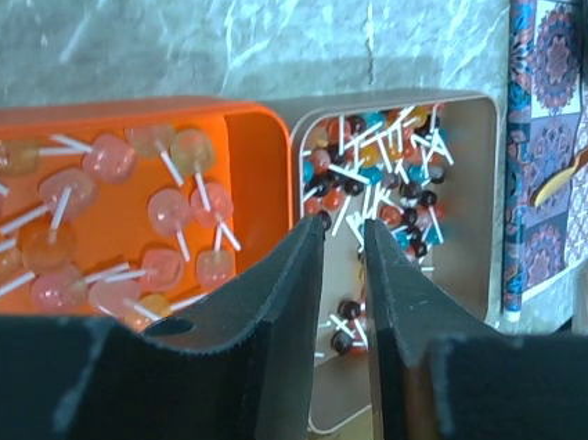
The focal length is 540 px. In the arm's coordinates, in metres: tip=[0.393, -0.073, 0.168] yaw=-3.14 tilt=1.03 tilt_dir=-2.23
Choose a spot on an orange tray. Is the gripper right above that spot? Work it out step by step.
Orange tray: at (90, 204)
Spot straight below the gripper: (125, 170)
Gap right in the picture ≈ -0.015 m
Gap up in the picture ≈ -0.015 m
Picture right, in the arm's axes = (cos(yaw), sin(yaw)) = (cos(-3.14), sin(-3.14)) = (-1.000, -0.002)
Picture up, in the arm's axes = (-sin(yaw), cos(yaw)) = (0.002, -1.000)
Move = gap right × picture right + gap up × picture up = -0.015 × (-1.000, -0.002) + (-0.015) × (0.002, -1.000) = (0.015, 0.015) m
New position = tip + move = (0.393, -0.073) + (0.015, 0.015) = (0.408, -0.058) m
Distance to move = √(0.015² + 0.015²) = 0.021 m
Lined up (within 0.02 m)? 0.021 ≥ 0.02, so no
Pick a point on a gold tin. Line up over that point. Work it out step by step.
Gold tin: at (394, 176)
Spot straight below the gripper: (125, 170)
Gap right in the picture ≈ 0.186 m
Gap up in the picture ≈ -0.021 m
Picture right, in the arm's axes = (cos(yaw), sin(yaw)) = (cos(-3.14), sin(-3.14)) = (-1.000, -0.002)
Picture up, in the arm's axes = (-sin(yaw), cos(yaw)) = (0.002, -1.000)
Move = gap right × picture right + gap up × picture up = 0.186 × (-1.000, -0.002) + (-0.021) × (0.002, -1.000) = (-0.186, 0.021) m
New position = tip + move = (0.393, -0.073) + (-0.186, 0.021) = (0.207, -0.052) m
Distance to move = √((-0.186)² + 0.021²) = 0.187 m
Lined up before the move (within 0.02 m)? 0.187 ≥ 0.02, so no
